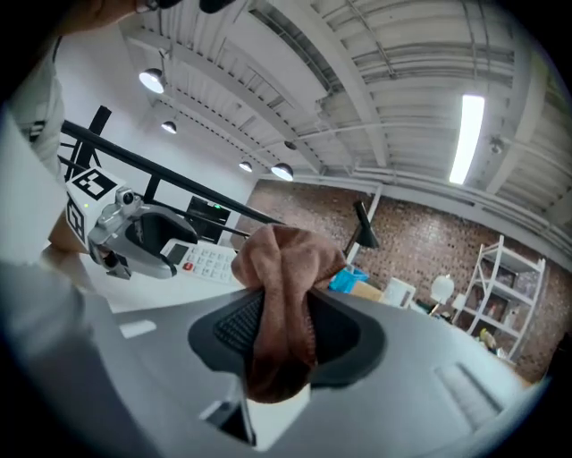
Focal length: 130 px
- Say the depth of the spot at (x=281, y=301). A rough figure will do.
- Approximately 10 cm.
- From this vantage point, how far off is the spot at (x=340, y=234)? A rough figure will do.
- The spot at (x=340, y=234) sits about 287 cm away.
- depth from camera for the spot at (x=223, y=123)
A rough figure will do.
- Around 341 cm.
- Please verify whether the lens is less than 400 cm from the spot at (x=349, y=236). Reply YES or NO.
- YES
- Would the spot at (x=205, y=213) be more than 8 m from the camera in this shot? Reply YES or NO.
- NO
